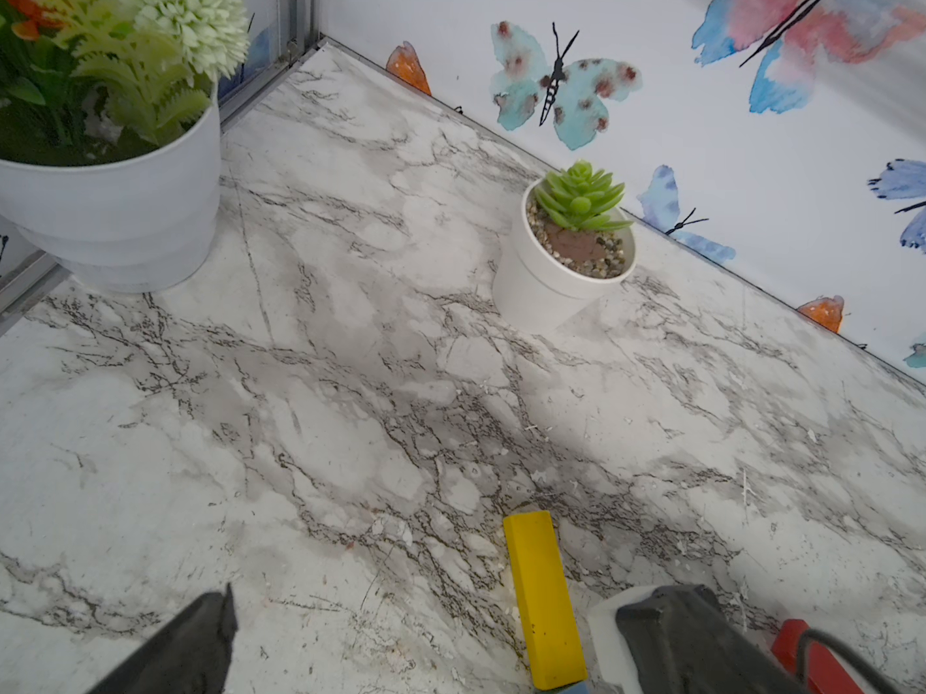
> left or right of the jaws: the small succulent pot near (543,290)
right
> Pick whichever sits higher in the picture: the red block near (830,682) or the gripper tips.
the gripper tips
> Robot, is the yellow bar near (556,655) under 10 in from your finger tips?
yes
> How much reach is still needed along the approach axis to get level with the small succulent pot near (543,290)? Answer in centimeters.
24.0 cm
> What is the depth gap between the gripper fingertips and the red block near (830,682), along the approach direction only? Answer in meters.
0.109 m
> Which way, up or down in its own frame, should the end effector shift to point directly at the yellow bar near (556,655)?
down
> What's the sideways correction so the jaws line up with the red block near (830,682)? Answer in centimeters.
26.5 cm to the right
